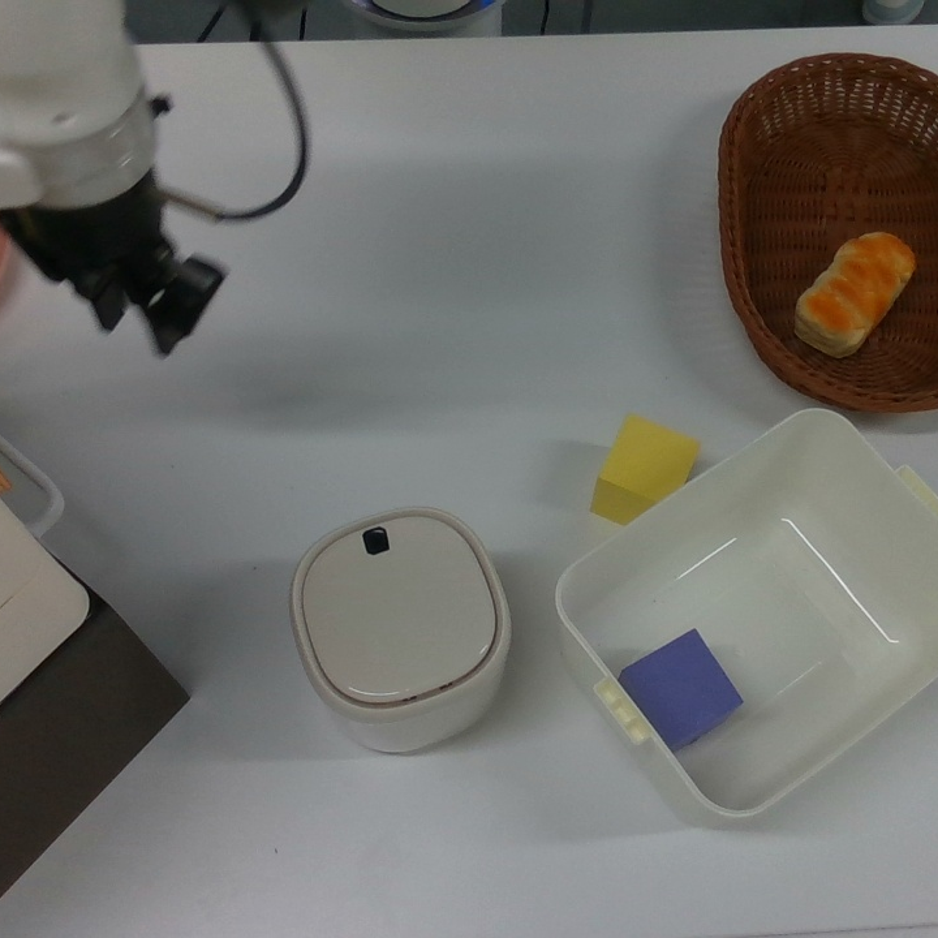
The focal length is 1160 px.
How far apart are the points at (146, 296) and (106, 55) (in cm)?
19.3
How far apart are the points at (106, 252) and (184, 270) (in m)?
0.050
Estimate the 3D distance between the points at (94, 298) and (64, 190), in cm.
17.0
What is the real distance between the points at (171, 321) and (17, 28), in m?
0.243
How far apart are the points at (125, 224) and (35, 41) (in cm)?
14.0
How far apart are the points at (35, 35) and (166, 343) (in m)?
0.282
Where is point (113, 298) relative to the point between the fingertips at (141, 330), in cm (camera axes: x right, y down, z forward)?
-1.4, -1.9, -1.1
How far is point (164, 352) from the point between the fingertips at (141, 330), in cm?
2.6
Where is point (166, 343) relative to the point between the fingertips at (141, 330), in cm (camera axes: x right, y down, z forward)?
2.1, 1.0, -1.6
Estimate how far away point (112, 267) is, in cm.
64.9
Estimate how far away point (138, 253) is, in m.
0.639
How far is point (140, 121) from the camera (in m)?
0.557
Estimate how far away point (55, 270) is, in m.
0.701
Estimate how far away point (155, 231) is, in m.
0.632
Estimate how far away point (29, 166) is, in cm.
54.0
